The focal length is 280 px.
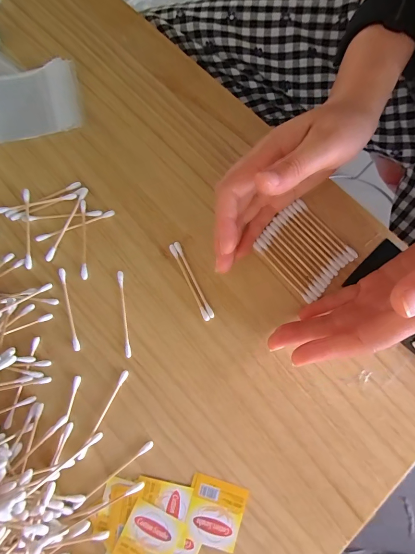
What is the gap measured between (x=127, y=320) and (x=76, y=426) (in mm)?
88

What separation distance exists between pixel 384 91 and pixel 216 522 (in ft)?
1.081

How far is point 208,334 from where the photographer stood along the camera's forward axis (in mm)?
229

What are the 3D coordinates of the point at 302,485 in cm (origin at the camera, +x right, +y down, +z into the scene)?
(7.0, 15.4, 20.8)

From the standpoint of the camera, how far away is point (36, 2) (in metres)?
0.319

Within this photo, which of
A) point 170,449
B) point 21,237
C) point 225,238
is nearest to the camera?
point 225,238

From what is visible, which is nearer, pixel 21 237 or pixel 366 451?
pixel 366 451

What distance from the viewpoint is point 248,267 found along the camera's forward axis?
23.9 centimetres

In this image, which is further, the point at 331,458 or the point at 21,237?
the point at 21,237

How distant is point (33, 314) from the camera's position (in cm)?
23.6

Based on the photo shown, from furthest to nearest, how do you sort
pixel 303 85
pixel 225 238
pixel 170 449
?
pixel 303 85
pixel 170 449
pixel 225 238

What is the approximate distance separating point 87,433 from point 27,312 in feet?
0.358

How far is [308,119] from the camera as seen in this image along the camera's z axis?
0.582 ft

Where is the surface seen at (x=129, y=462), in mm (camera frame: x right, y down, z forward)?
(-59, 139, 211)

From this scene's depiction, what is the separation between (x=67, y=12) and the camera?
315mm

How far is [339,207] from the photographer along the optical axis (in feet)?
0.821

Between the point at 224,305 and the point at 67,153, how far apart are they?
0.208 meters

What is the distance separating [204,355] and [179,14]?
36.1 cm

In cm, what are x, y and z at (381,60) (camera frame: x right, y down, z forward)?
(11.8, -14.7, 19.2)

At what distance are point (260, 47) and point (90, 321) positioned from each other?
1.071 ft

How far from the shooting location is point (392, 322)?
168 millimetres

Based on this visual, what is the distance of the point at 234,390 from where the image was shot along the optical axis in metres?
0.222

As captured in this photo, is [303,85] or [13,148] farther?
[303,85]
